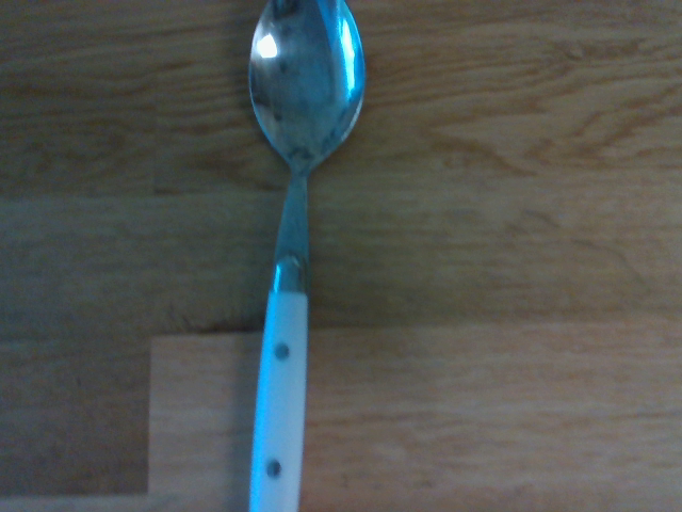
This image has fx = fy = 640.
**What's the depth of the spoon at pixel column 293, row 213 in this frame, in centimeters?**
22.9

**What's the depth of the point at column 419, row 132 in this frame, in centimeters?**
24.1

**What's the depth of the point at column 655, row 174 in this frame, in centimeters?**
23.2

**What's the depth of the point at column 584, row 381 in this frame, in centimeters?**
21.9

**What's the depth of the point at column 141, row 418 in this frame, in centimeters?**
22.2

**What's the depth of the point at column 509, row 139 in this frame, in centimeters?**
23.8

